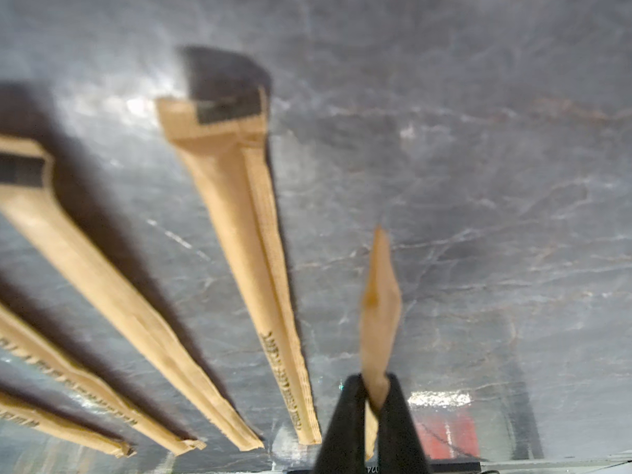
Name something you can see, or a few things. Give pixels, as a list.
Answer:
- paper-wrapped straw (379, 307)

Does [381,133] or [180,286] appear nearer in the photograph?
[381,133]

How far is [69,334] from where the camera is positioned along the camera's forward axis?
0.121 m

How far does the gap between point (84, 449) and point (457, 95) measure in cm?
29.8

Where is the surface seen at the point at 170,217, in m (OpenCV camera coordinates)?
(-0.029, -0.004, 0.076)

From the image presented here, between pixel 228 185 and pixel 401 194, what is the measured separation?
3.2 cm

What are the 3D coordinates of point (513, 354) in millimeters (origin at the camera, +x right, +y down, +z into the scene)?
(76, 42, 130)

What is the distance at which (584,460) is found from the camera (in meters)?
0.364

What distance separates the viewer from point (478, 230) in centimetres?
7.5

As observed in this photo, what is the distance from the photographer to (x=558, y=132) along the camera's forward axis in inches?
2.10

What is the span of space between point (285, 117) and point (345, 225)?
2.7 centimetres

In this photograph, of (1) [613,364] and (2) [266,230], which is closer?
(2) [266,230]

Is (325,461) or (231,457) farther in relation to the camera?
(231,457)

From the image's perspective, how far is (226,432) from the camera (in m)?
0.196

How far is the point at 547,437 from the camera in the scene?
0.858 feet

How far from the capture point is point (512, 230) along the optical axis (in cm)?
7.4

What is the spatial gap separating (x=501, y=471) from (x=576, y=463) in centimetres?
8.2

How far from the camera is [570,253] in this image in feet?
0.261
